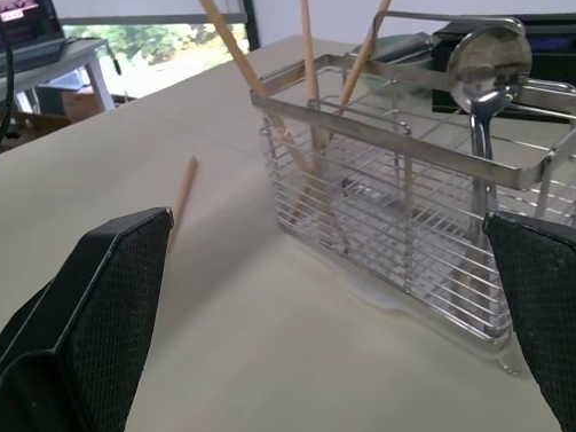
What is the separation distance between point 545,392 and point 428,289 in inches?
9.55

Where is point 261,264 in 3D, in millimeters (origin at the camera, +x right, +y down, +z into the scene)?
(-22, 40, 379)

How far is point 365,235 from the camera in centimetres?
35.0

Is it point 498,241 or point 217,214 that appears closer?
point 498,241

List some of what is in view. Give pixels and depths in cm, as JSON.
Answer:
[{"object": "metal spoon", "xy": [487, 96], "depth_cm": 26.3}]

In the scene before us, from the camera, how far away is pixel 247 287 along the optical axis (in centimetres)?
36.0

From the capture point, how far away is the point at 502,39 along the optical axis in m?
0.251

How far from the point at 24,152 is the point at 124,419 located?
0.683 m

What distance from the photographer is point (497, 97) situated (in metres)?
0.262

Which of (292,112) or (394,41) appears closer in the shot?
(292,112)

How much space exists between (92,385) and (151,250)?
3.1 centimetres

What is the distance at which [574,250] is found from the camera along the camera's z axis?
0.252ft

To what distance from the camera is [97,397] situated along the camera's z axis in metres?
0.064

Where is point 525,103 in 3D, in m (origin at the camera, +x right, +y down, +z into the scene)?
(0.137, -0.065, 0.266)

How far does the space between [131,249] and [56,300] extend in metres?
0.017

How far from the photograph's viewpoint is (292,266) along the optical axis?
37.3 centimetres

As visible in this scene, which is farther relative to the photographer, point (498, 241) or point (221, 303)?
point (221, 303)

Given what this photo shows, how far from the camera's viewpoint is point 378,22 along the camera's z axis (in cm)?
32.9
